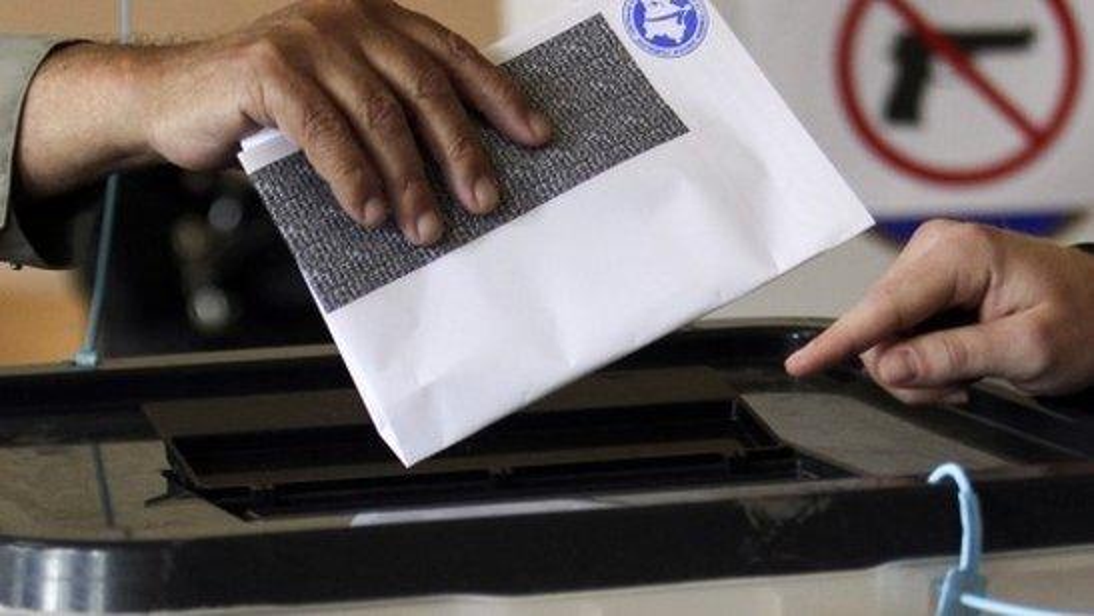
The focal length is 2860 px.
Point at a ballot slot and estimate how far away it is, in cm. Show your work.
Pixel: (489, 463)
Opposite edges: (171, 463), (837, 469)
Size in pixels = √((837 − 171)² + (469 − 463)²) = 666 px
Real size ≈ 24.0 cm
Distance from the camera = focal length × real size ÷ size in pixels = 2860 × 24.0 ÷ 666 = 103.1 cm
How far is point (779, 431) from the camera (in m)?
1.051
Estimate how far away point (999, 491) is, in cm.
87.6
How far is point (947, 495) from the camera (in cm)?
87.0
